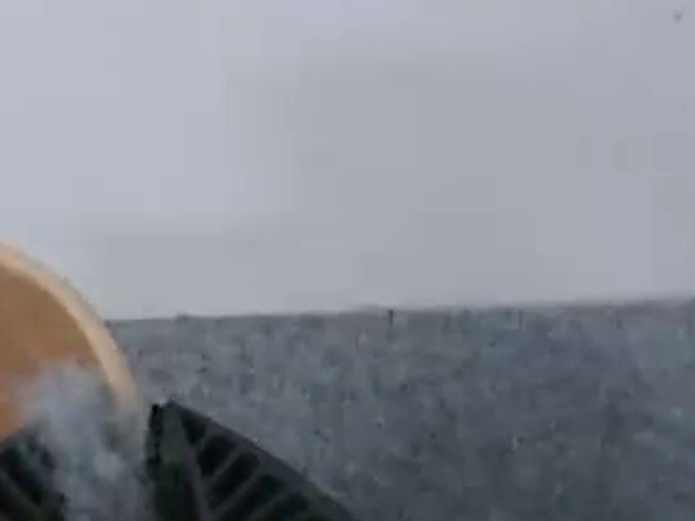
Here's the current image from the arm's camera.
The spot at pixel (669,40) — depth? Use a full sentence.
=> The spot at pixel (669,40) is at a depth of 34.5 centimetres.
Find the real distance, not the image one, between the spot at pixel (563,364) and the spot at pixel (669,40). Use a full sentence.
=> The spot at pixel (669,40) lies at a distance from the spot at pixel (563,364) of about 12.2 centimetres.
From the spot at pixel (524,431), how far is the spot at pixel (467,256)? Use a full sentence.
=> The spot at pixel (524,431) and the spot at pixel (467,256) are 6.5 centimetres apart.
From the camera, how far is the spot at pixel (637,379)? Use a full sentence.
=> The spot at pixel (637,379) lies at roughly 40.3 centimetres from the camera.
